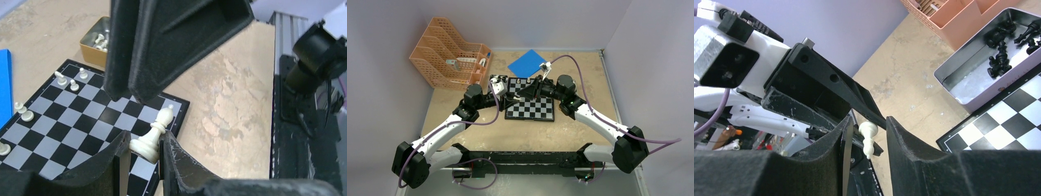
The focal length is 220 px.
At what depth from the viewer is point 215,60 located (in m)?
0.54

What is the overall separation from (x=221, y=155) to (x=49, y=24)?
1.725ft

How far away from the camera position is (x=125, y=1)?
0.437ft

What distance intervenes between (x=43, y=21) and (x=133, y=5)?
54.8 centimetres

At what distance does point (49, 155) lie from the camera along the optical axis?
0.34m

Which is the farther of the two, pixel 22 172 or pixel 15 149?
pixel 15 149

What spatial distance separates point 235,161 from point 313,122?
184 mm

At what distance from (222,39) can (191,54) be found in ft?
0.06

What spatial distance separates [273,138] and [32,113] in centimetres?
44.2

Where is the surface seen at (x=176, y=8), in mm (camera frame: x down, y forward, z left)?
(-46, 113, -1)

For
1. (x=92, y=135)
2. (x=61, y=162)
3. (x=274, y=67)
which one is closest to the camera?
(x=61, y=162)

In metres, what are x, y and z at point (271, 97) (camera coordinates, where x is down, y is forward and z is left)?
(-0.001, 0.488, -0.212)

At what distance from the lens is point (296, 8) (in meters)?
0.66

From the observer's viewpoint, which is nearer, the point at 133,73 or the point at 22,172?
the point at 22,172

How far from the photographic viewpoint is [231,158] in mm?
393

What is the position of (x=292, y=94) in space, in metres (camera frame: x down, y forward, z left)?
(-0.007, 0.481, -0.251)

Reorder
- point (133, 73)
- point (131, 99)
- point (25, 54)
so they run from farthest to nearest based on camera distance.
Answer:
point (25, 54), point (131, 99), point (133, 73)

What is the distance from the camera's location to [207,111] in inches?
17.57

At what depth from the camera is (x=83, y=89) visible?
42.2cm

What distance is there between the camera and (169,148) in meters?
0.11

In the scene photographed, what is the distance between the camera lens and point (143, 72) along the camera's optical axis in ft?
0.34

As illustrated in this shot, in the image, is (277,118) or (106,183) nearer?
(106,183)
